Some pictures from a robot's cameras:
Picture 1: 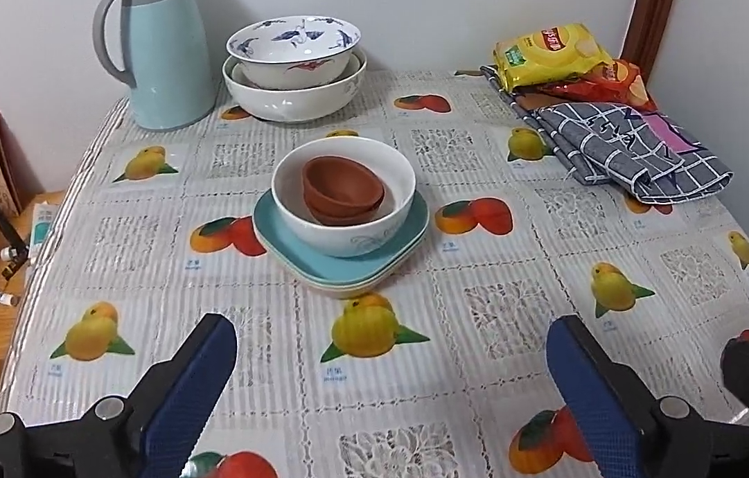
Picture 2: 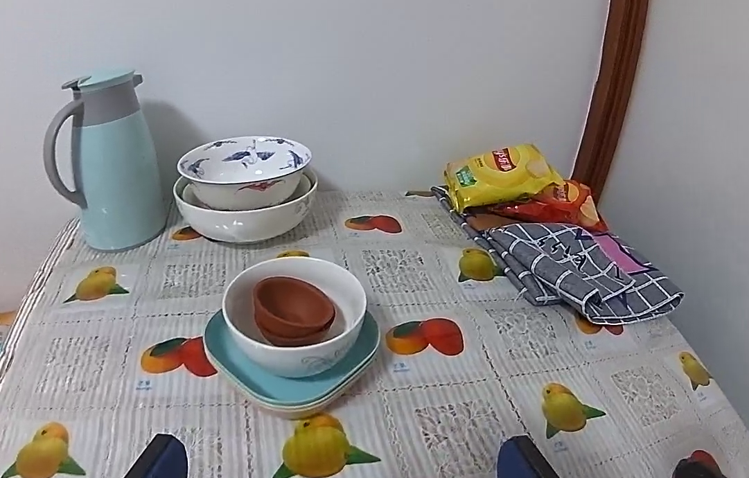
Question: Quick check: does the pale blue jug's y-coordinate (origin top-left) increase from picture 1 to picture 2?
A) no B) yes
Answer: B

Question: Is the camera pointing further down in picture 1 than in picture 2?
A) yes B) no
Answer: A

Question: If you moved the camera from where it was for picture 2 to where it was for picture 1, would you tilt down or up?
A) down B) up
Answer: A

